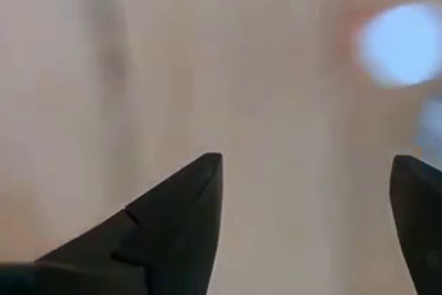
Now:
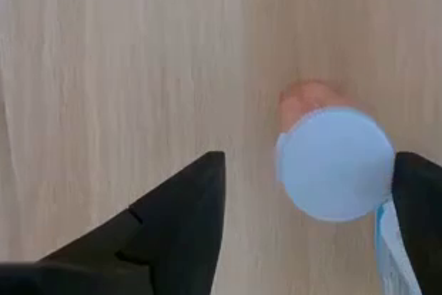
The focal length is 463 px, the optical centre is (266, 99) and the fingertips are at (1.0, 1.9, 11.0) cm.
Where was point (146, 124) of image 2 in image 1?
[237, 47]
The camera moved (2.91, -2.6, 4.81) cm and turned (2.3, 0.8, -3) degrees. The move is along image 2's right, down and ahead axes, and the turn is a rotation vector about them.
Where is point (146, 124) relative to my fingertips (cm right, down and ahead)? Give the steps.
In image 1: (237, 47)
Lens distortion: small
Corrected for the turn = (237, 47) rotated by (-2.3, -0.8, 3) degrees = (233, 64)
Parallax in x = 233 - 146 = 87 px
Pixels from centre = 233 - 266 = -33 px
Depth = (focal length · move right - pixels from centre · move ahead) / parallax = (463 · 2.91 - (-33) · 4.81) / 87 = (1347.33 - (-158.73)) / 87 = 1506.06 / 87 = 17.3 cm
Right of the camera = (x - centre x) · depth / focal length = (146 - 266) · 17.3 / 463 = -4.5 cm
Down from the camera = (y - centre y) · depth / focal length = (124 - 99) · 17.3 / 463 = 0.9 cm
Offset = (right, down, depth) - fingertips = (-4.5, 0.9, 17.3) - (1.0, 1.9, 11.0) = (-5.5, -1.0, 6.3) cm
Would the fingertips close on that exact spot? no
